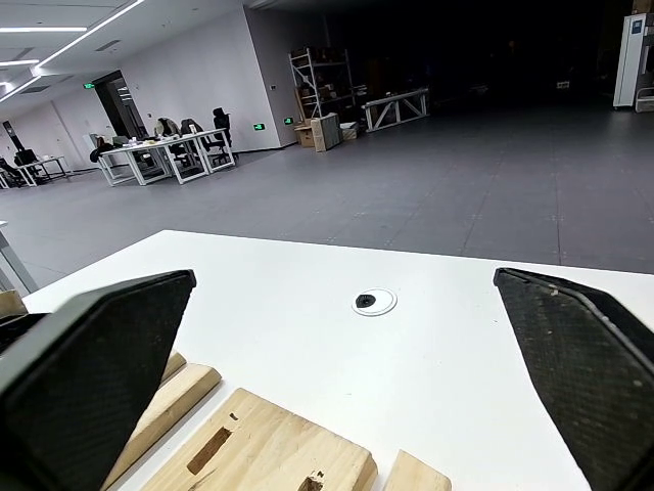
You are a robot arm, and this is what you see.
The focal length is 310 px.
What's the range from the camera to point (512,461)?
Point (512,461) has a depth from the camera of 0.215 meters.
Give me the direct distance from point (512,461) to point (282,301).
The straight-line distance between point (512,461) and point (282,301) is 0.317 meters.
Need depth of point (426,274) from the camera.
The camera depth at point (426,274) is 0.432 meters.
